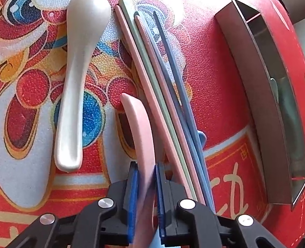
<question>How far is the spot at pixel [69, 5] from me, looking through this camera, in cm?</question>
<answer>11.7</answer>
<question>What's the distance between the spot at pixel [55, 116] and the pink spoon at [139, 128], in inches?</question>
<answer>2.2</answer>
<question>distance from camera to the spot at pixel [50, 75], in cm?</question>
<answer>11.3</answer>
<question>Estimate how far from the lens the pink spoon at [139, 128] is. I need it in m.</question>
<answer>0.119</answer>
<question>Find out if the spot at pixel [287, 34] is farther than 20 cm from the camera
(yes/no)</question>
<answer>yes</answer>
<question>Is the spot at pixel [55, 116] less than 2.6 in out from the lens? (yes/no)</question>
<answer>no</answer>
